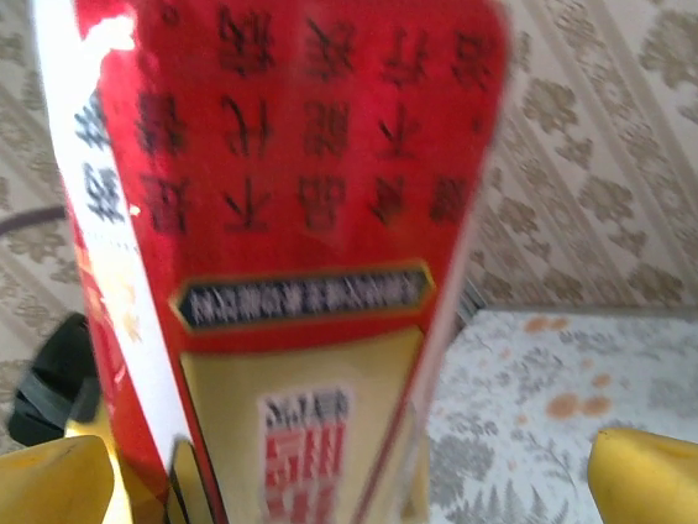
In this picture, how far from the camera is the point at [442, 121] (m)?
about 0.073 meters

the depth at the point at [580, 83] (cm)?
about 50.4 centimeters

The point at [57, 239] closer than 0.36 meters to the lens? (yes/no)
no

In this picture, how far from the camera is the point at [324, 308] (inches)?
about 3.0 inches

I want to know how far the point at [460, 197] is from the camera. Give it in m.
about 0.079 meters

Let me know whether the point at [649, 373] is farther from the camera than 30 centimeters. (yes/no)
yes

